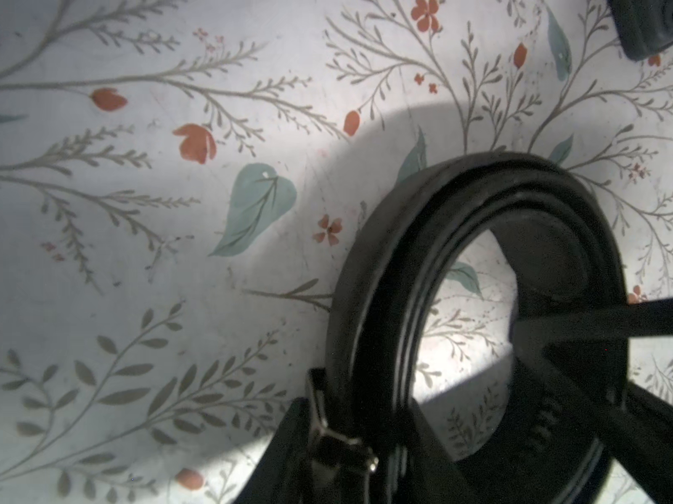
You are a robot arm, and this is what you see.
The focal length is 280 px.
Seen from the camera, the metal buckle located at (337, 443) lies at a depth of 7.8 centimetres.
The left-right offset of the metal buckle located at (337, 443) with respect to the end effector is 0.4 centimetres to the left.
